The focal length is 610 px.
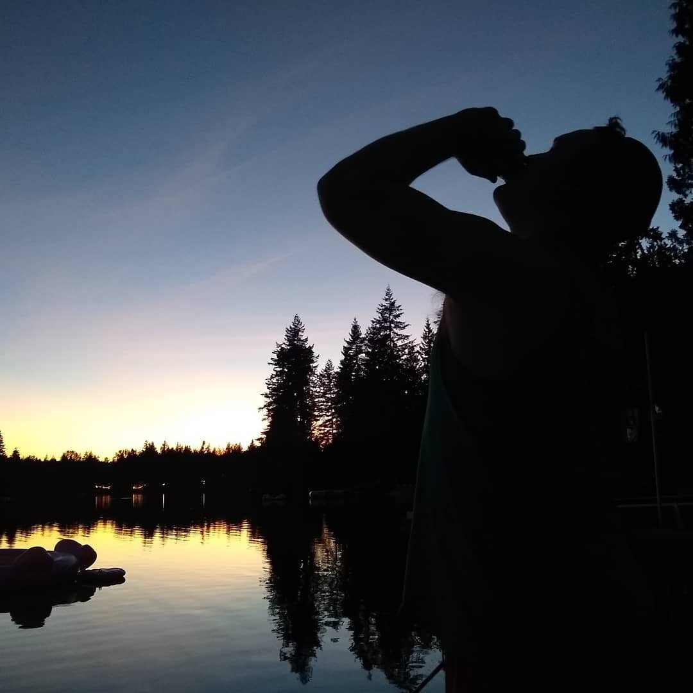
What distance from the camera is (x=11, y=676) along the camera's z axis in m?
7.72

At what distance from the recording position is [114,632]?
10047 mm

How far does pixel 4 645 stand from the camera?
9.29 meters

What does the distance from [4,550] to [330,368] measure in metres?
46.2

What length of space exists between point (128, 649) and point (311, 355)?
161 ft

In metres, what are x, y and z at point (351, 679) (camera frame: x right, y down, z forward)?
(0.07, 4.02, 7.36)

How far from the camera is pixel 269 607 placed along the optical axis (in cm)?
1170

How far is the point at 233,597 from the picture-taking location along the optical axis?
42.0 feet

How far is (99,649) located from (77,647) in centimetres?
39

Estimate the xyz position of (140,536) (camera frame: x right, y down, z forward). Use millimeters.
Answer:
(-9396, 8663, 27922)

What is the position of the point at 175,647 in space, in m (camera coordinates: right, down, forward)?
(-2.52, 4.43, 9.00)

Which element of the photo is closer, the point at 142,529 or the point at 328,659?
the point at 328,659

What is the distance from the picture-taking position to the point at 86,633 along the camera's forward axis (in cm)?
1004

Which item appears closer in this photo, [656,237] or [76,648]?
[76,648]

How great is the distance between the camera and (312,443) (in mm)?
54688

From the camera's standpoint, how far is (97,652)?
29.0 feet

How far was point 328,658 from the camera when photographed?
8305 millimetres

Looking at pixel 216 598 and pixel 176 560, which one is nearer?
pixel 216 598

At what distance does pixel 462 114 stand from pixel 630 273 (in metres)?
19.6

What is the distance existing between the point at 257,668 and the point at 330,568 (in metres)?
8.04

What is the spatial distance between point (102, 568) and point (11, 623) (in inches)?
221

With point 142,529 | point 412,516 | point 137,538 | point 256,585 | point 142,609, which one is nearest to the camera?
point 412,516

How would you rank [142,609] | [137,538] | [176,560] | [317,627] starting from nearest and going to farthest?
[317,627], [142,609], [176,560], [137,538]
